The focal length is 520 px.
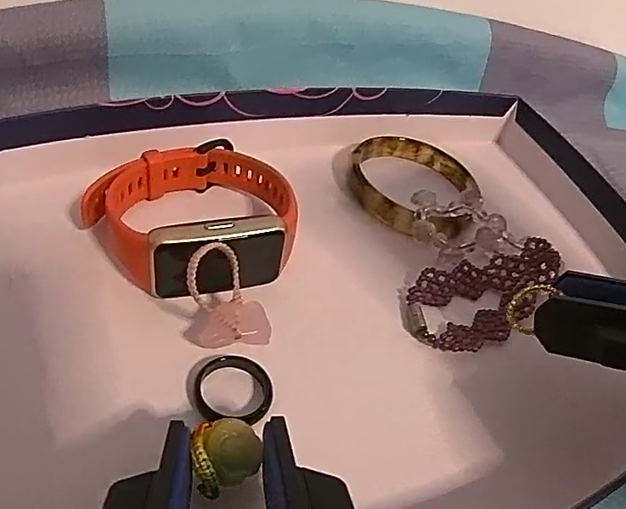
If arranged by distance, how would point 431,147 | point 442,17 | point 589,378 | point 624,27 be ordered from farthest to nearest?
point 624,27 > point 442,17 > point 431,147 > point 589,378

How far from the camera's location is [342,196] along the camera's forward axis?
0.215 metres

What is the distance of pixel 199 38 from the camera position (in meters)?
0.260

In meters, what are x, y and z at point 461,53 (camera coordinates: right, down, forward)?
(0.106, -0.138, 0.332)

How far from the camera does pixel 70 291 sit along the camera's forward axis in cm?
15.3

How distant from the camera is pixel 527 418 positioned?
0.158 m

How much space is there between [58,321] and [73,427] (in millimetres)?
37

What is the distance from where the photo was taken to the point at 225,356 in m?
0.146

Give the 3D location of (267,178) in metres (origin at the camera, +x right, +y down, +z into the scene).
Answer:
(-0.016, -0.028, 0.191)

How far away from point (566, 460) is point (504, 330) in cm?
5.2

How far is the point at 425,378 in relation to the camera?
16.0 centimetres

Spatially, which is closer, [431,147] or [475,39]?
[431,147]

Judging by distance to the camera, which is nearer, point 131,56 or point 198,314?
point 198,314

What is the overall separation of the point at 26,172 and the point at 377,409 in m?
0.155

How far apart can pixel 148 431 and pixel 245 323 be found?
4.3 centimetres

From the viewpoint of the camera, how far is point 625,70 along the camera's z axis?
409 millimetres

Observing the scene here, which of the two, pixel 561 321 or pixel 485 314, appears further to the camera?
pixel 485 314

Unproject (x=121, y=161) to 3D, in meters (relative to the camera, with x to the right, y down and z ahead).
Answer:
(-0.075, -0.038, 0.197)

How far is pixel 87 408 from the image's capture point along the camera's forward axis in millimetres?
127

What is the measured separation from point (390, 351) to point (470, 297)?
0.044m

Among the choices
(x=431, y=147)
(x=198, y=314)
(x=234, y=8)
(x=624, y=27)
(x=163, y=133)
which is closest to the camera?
(x=198, y=314)

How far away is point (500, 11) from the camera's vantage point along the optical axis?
0.343m

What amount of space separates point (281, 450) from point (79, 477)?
56 millimetres
